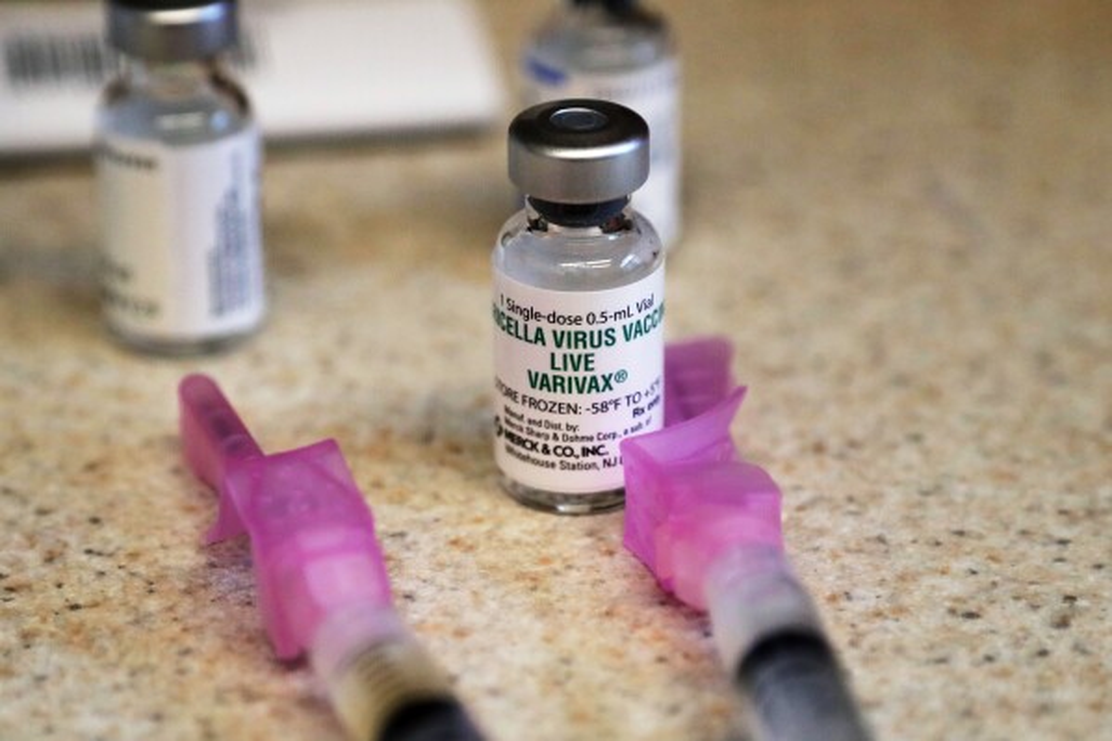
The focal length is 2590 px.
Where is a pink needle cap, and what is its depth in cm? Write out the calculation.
Location: (286, 520)
Endpoints: (190, 376), (368, 613)
Size in pixels = sqrt((368 - 190)**2 + (613 - 376)**2) = 296 px
True size ~ 2.7 cm
Depth = focal length * true size / size in pixels = 2590 * 2.7 / 296 = 23.6 cm
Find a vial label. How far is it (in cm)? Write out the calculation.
Location: (576, 381)
Endpoints: (544, 489), (600, 292)
Size in pixels = sqrt((600 - 544)**2 + (489 - 292)**2) = 205 px
True size ~ 2.0 cm
Depth = focal length * true size / size in pixels = 2590 * 2.0 / 205 = 25.3 cm
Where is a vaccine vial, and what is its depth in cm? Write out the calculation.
Location: (574, 307)
Endpoints: (567, 511), (585, 99)
Size in pixels = sqrt((585 - 567)**2 + (511 - 99)**2) = 412 px
True size ~ 3.9 cm
Depth = focal length * true size / size in pixels = 2590 * 3.9 / 412 = 24.5 cm
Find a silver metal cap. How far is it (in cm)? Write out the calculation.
Location: (578, 151)
Endpoints: (509, 151), (646, 151)
Size in pixels = 646 - 509 = 137 px
True size ~ 1.3 cm
Depth = focal length * true size / size in pixels = 2590 * 1.3 / 137 = 24.6 cm
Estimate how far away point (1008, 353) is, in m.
0.289
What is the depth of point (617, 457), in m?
0.253
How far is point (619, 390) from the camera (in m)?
0.249
